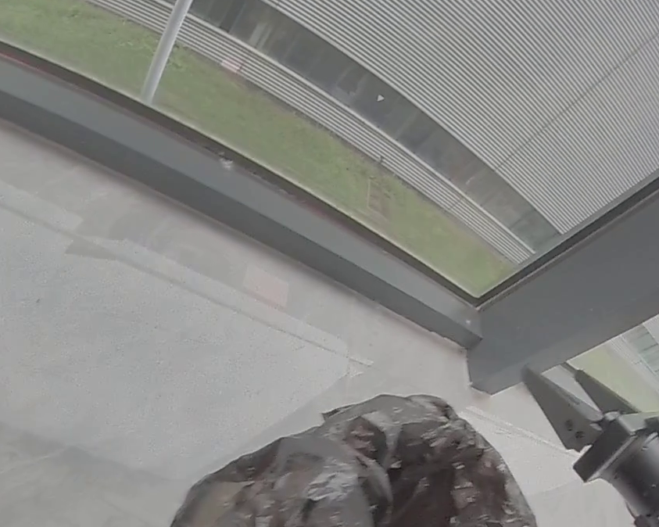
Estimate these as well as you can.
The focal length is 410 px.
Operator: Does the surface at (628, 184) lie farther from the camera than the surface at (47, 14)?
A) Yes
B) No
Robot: A
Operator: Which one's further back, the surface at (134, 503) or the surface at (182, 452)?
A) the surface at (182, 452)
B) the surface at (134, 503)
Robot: A
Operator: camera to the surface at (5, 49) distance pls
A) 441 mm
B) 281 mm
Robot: A
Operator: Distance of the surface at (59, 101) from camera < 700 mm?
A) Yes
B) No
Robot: A
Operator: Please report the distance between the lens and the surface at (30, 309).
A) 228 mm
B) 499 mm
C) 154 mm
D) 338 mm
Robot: D
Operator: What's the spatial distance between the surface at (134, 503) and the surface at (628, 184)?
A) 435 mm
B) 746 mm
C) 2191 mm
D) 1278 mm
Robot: B
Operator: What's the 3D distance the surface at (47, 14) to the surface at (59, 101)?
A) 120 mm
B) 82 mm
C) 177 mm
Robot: A
